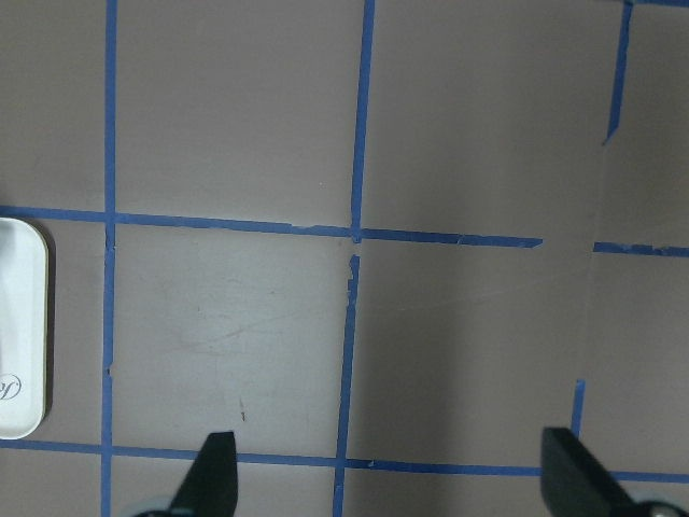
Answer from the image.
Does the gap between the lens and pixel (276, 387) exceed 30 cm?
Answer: Yes.
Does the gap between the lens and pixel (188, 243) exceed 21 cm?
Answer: Yes.
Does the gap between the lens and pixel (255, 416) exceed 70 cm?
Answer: No.
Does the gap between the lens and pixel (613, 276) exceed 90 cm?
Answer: No.
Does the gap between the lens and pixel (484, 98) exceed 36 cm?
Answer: Yes.
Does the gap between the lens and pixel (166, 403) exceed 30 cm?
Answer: Yes.
